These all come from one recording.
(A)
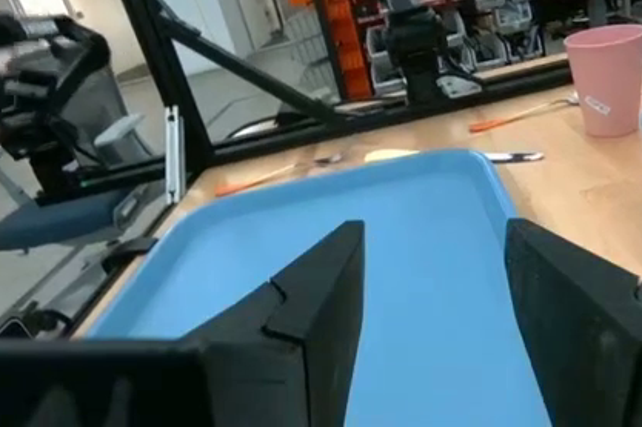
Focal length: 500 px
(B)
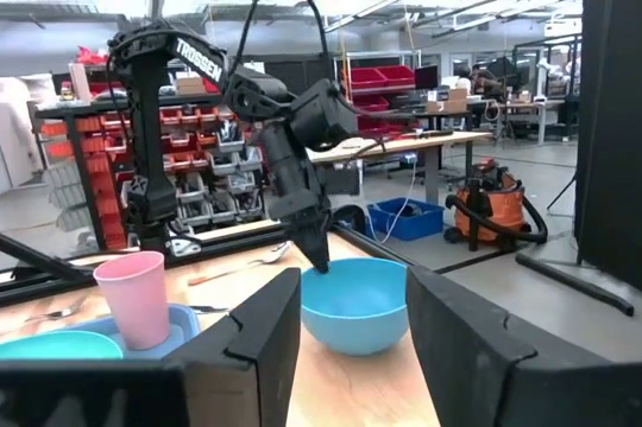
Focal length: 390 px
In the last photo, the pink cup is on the left.
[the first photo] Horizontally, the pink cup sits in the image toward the right.
